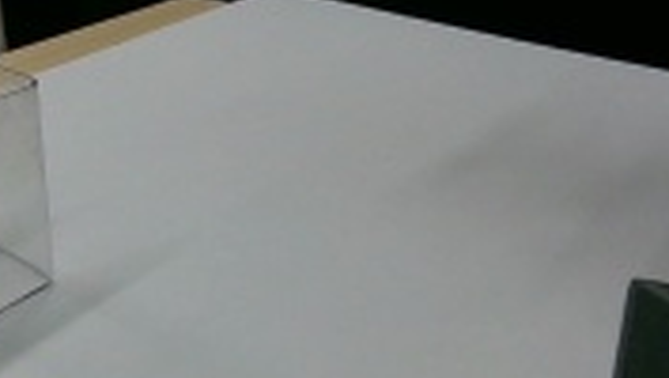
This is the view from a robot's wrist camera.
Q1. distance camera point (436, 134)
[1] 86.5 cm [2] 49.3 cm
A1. [2] 49.3 cm

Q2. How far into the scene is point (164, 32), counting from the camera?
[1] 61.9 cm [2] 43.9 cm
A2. [1] 61.9 cm

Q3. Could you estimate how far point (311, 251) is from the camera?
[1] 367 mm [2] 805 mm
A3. [1] 367 mm

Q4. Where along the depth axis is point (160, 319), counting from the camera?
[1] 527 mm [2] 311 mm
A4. [2] 311 mm

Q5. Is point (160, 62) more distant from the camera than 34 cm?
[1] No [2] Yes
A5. [2] Yes

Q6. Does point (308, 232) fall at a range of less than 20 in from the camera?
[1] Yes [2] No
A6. [1] Yes

